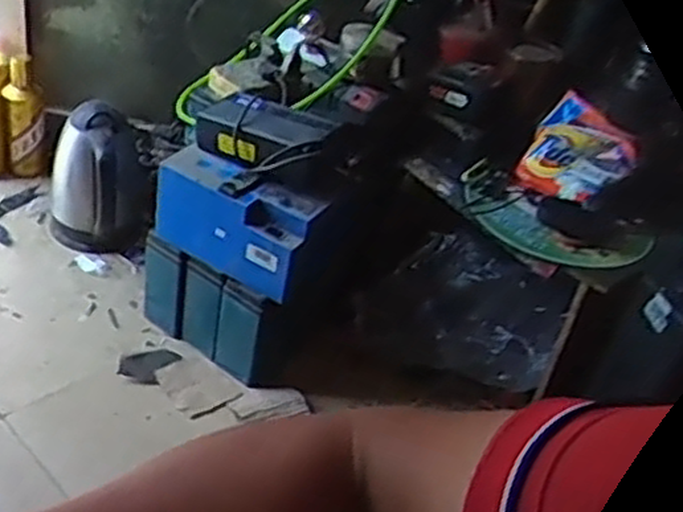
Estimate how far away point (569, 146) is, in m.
1.245
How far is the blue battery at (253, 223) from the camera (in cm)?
120.4
